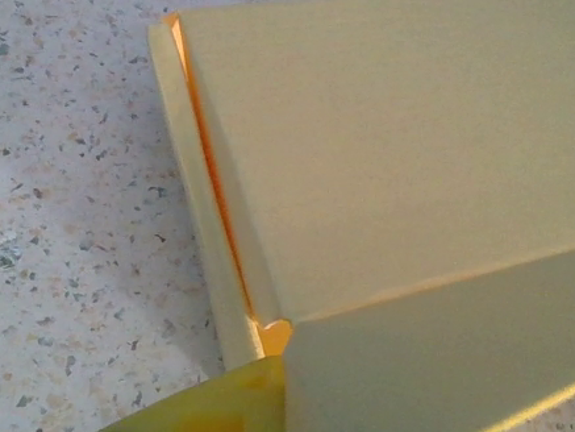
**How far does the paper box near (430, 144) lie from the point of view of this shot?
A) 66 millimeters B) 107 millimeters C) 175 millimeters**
B)

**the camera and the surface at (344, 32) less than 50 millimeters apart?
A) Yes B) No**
B)

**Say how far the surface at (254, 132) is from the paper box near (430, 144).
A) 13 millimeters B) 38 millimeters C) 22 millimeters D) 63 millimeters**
B)

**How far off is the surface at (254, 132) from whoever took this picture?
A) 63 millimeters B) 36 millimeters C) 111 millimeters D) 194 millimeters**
C)

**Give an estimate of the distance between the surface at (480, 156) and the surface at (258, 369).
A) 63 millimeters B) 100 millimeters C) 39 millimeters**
A)

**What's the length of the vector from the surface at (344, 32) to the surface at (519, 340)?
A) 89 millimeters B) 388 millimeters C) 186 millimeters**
A)

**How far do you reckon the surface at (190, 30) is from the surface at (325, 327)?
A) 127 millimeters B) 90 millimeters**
B)

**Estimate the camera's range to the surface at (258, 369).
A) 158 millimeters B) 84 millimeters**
B)

